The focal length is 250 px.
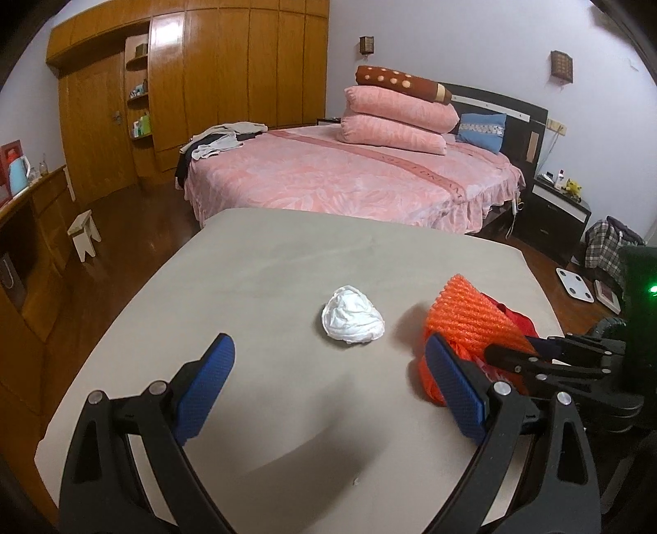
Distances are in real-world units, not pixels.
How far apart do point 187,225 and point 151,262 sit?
0.429m

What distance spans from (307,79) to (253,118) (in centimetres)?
94.4

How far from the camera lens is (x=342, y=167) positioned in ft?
2.776

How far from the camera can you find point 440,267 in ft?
1.082

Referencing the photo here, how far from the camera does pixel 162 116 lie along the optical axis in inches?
74.48

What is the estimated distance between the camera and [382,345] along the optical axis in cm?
22.9

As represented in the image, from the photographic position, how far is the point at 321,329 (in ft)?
0.797

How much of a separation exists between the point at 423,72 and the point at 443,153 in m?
1.449

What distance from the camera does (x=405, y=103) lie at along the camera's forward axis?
1061 millimetres

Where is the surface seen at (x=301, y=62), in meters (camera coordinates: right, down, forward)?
(-0.383, -2.720, 2.464)

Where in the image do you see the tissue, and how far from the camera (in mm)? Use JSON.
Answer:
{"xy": [353, 318], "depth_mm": 207}

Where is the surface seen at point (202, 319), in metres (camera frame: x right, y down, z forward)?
(-0.138, 0.053, 0.242)

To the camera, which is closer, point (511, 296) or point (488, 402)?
point (488, 402)

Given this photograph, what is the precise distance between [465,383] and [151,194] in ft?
9.442

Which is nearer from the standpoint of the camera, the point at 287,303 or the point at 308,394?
the point at 308,394

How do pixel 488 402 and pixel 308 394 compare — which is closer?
pixel 488 402

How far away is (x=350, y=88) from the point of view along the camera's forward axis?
109.4 cm

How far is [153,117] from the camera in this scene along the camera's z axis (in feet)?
5.996
